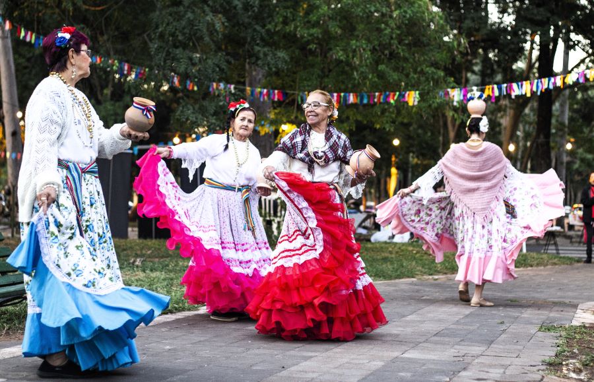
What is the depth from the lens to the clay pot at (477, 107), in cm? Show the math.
Edge pixels: (466, 107), (486, 107)
Actual span across the line of sight ≈ 20.6 cm
Apparent span = 486 - 466 = 20 px
Focal length ≈ 810 px
Depth = focal length × actual span / apparent span = 810 × 20.6 / 20 = 834.3 cm
